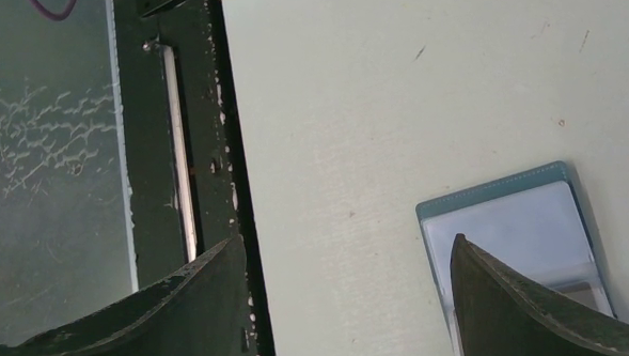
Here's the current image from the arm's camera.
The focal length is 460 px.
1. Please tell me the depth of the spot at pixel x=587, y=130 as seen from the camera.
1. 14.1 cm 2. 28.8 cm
2
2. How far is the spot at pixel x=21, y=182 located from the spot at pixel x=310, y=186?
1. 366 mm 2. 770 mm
1
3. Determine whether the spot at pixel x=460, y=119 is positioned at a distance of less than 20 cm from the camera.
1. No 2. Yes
1
